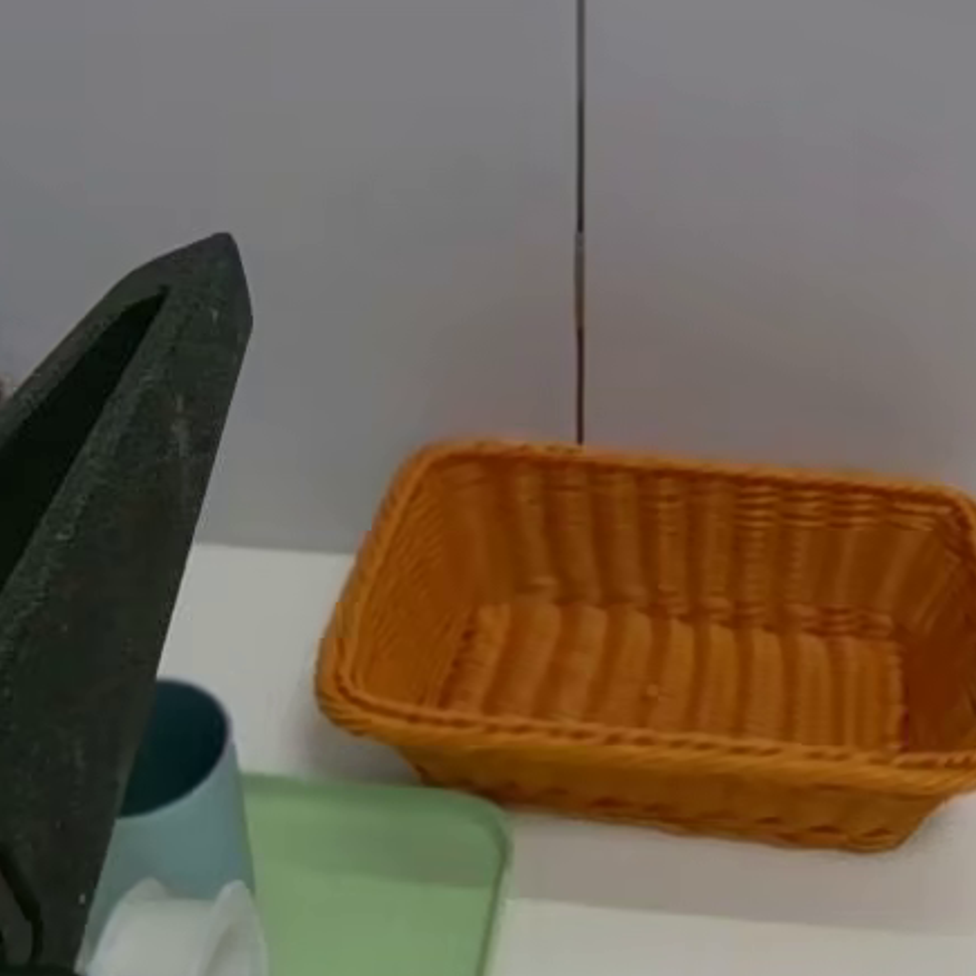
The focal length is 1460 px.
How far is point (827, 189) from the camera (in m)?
0.648
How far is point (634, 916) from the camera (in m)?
0.610
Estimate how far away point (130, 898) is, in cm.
50.8
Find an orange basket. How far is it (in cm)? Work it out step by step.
Location: (674, 636)
Edges: (656, 826), (693, 461)
Size in pixels = √((693 - 656)² + (826 - 461)²) = 367 px
Physical size ≈ 18.0 cm
Depth = focal length × physical size / size in pixels = 1460 × 18.0 / 367 = 71.6 cm
